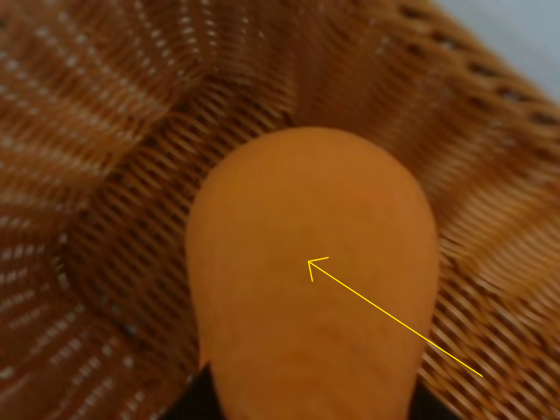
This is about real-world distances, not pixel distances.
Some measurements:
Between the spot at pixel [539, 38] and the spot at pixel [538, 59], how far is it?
0.010 m
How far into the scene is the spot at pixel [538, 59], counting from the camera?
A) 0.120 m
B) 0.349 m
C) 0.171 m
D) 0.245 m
D) 0.245 m
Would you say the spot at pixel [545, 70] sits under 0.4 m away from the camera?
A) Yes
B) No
A) Yes
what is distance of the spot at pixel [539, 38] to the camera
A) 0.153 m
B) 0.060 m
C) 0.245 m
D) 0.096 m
C) 0.245 m
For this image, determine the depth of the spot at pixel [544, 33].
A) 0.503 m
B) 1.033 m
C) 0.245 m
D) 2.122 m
C) 0.245 m
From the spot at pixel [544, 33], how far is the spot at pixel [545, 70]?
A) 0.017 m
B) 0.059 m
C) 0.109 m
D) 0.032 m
A) 0.017 m
